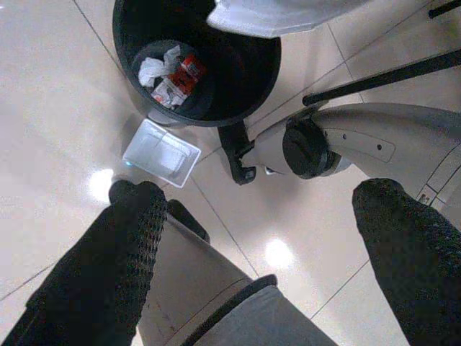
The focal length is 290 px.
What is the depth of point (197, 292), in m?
0.168
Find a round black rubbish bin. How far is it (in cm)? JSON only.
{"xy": [242, 64], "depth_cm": 57.2}
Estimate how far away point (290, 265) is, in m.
0.788
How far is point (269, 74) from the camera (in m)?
0.477
